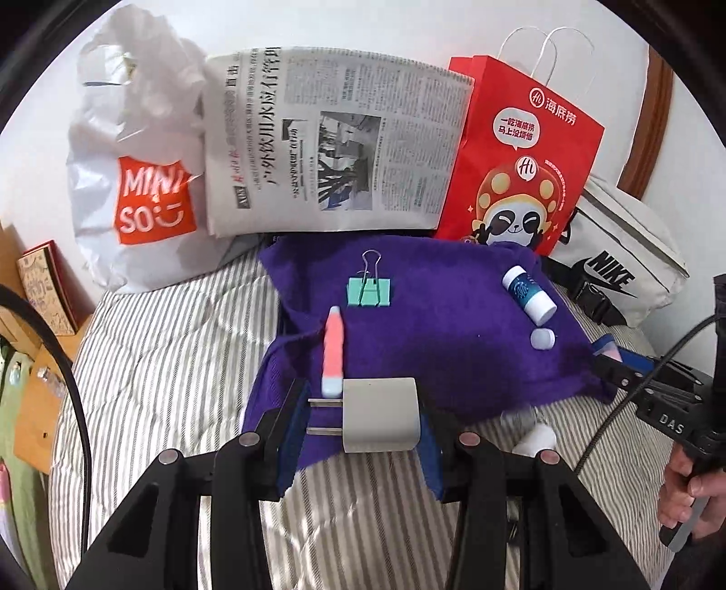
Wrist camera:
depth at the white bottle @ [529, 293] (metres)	0.29
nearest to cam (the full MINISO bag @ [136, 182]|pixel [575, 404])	full MINISO bag @ [136, 182]
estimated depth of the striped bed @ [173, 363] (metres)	0.21
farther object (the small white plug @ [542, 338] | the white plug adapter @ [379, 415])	small white plug
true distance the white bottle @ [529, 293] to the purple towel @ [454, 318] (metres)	0.11
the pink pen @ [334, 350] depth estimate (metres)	0.22
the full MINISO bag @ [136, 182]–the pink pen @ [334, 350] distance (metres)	0.23
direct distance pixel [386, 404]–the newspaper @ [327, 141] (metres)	0.24
